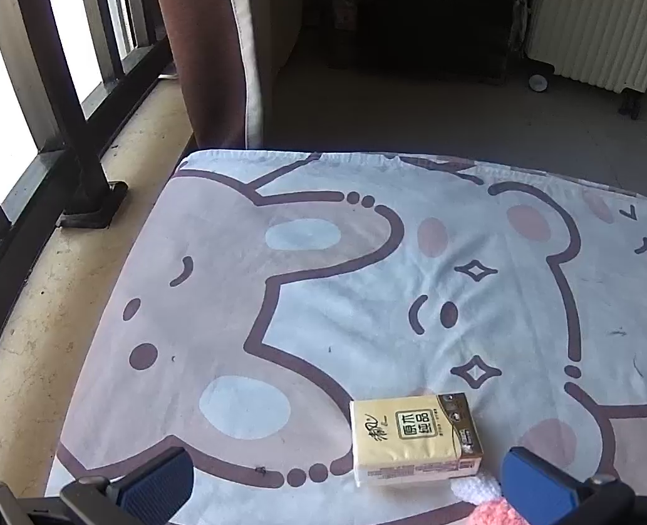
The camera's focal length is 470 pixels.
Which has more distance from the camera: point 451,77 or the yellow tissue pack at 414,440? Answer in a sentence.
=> Between the yellow tissue pack at 414,440 and point 451,77, the more distant from the lens is point 451,77.
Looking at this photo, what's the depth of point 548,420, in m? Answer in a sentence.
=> The camera sees point 548,420 at a depth of 0.288 m.
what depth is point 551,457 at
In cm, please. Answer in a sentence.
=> Point 551,457 lies at roughly 26.9 cm from the camera.
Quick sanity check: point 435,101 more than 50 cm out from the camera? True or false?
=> true
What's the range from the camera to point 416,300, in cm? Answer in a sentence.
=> In camera coordinates, point 416,300 has a depth of 36.3 cm.
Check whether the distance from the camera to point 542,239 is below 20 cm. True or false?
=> false
